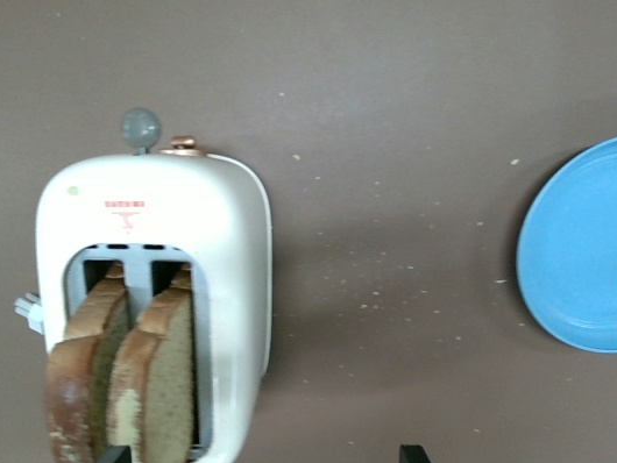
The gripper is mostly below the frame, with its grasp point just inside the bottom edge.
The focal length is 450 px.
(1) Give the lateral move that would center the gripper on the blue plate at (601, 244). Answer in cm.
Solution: 29.3 centimeters right
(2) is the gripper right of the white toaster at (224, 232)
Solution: yes
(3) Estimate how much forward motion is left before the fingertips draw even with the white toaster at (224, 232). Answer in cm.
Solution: 11.2 centimeters
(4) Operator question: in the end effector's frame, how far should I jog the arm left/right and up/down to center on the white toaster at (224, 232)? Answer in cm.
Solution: 3.3 centimeters left; 8.4 centimeters up
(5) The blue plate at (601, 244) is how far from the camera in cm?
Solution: 41.5 centimeters
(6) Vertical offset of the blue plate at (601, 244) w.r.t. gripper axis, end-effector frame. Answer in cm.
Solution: 7.6 centimeters up
